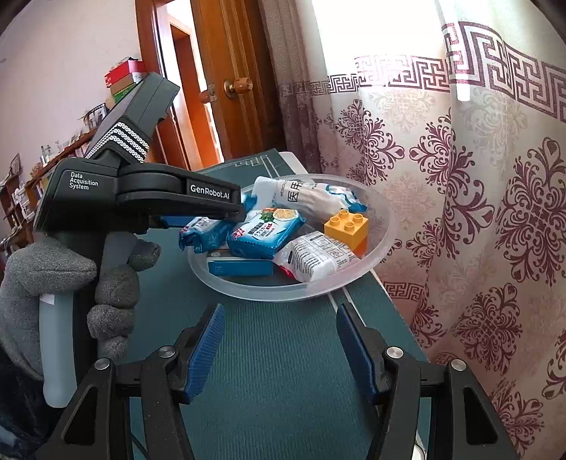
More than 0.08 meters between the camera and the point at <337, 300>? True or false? true
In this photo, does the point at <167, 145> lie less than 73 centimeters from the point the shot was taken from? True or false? false
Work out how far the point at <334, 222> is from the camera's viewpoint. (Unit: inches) 8.3 inches
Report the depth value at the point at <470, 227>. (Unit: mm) 139 millimeters
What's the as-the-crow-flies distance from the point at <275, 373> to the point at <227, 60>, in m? 0.820 meters
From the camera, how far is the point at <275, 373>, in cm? 14.3 centimeters
